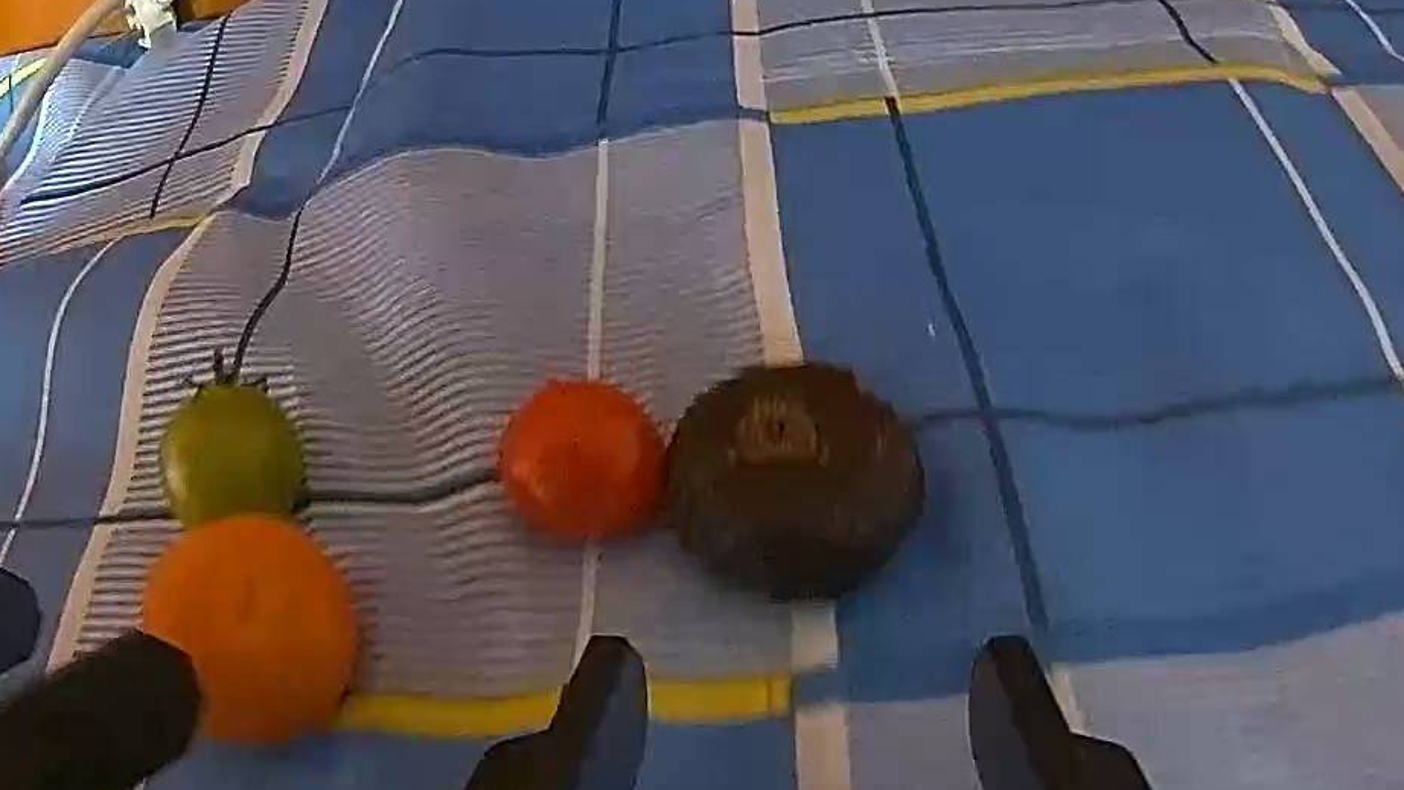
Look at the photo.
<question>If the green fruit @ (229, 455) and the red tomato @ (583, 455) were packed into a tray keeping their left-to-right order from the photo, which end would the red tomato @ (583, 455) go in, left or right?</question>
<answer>right</answer>
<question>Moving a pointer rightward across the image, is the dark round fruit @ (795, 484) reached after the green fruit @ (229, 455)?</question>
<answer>yes</answer>
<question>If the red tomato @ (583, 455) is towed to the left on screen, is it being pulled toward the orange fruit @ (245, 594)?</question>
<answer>yes</answer>
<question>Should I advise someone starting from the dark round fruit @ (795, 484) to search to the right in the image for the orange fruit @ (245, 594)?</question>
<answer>no</answer>
